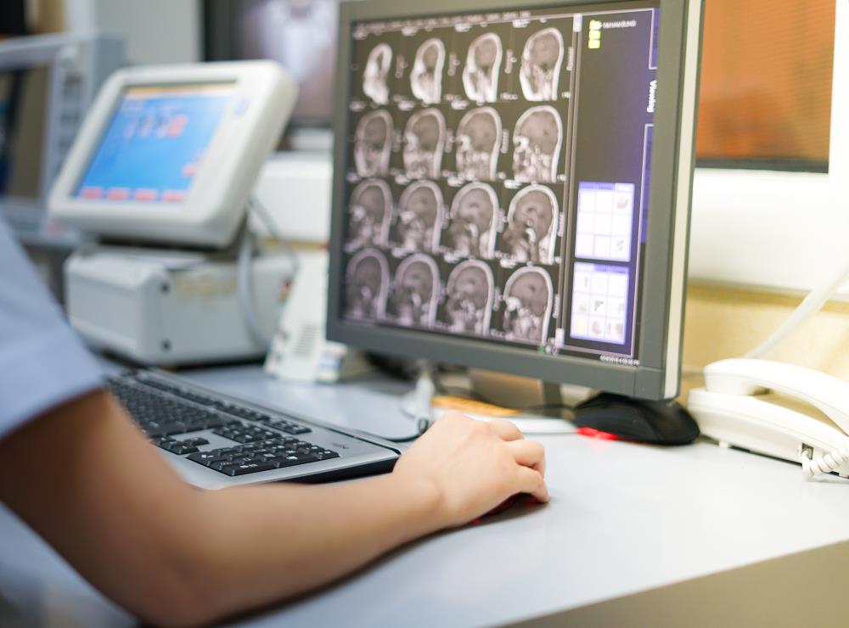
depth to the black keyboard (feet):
4.4
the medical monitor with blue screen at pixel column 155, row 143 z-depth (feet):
5.9
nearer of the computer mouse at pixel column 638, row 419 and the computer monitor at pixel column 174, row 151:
computer mouse
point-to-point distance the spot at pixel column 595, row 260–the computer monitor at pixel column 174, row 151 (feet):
2.1
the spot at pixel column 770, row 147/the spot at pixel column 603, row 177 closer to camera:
spot at pixel column 603, row 177
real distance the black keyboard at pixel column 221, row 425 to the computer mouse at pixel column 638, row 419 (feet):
1.3
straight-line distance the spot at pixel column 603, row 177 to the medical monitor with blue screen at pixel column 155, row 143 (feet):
2.2
